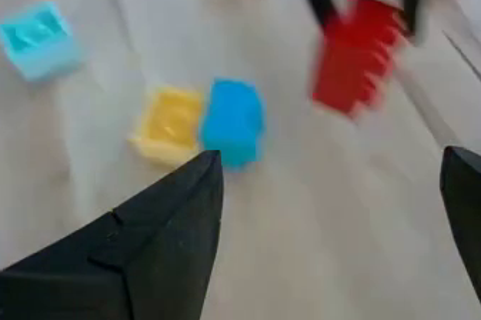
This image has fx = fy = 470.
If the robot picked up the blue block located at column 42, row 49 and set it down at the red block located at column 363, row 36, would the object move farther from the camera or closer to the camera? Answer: closer
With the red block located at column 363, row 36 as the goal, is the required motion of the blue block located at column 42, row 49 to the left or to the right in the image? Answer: right
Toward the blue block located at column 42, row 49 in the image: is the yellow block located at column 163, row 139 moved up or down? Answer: up
